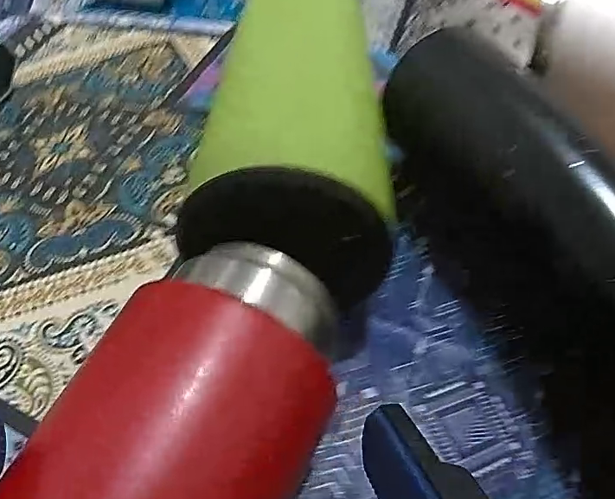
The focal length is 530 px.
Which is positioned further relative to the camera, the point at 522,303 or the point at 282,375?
the point at 522,303

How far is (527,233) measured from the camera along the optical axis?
0.15m

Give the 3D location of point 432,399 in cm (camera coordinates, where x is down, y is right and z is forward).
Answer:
(4.5, 4.0, 16.1)

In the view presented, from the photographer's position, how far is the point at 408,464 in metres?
0.09

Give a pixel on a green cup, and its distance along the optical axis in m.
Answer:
(294, 92), 0.156 m

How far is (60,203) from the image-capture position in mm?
207

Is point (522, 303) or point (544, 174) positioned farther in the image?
point (522, 303)

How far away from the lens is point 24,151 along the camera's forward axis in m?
0.23

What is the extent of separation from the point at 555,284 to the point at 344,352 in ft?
0.23

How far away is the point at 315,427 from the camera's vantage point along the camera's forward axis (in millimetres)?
120

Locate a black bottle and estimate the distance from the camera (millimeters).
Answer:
(586, 290), 137 millimeters

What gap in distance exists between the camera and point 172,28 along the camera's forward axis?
1.006ft

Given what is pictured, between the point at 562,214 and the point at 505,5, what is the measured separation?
36.3 centimetres

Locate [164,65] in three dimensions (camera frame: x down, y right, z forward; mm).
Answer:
(-103, -75, 277)

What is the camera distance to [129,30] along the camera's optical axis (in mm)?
306

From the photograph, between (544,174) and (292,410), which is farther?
(544,174)

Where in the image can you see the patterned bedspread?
(41,169)

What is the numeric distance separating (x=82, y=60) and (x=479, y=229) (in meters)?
0.24

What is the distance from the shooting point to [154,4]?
46.7cm

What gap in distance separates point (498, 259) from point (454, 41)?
79 millimetres

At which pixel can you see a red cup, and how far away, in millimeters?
(147,481), 91 millimeters
